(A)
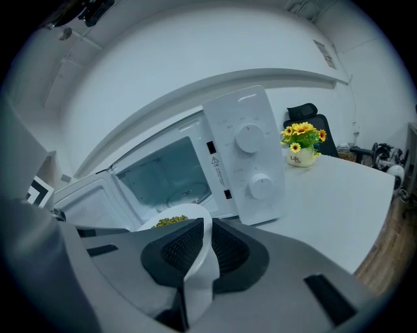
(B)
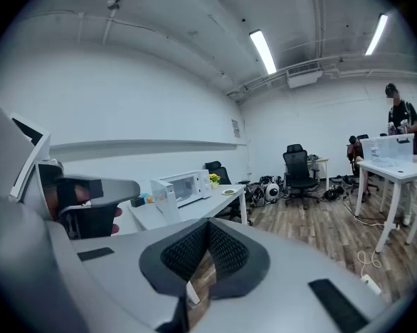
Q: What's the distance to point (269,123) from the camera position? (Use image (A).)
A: Approximately 119 millimetres.
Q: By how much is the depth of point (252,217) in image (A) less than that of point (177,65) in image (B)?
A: 1432 millimetres.
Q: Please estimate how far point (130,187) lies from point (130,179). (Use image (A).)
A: Approximately 27 millimetres.
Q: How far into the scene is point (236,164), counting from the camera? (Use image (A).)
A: Approximately 145 millimetres.
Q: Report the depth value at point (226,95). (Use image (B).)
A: Approximately 2932 millimetres.
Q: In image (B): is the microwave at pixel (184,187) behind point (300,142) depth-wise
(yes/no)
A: No.
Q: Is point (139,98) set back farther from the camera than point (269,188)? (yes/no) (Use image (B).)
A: No.
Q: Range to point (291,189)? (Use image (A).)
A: Approximately 236 millimetres.
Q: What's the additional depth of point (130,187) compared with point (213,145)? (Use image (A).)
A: Approximately 107 millimetres.
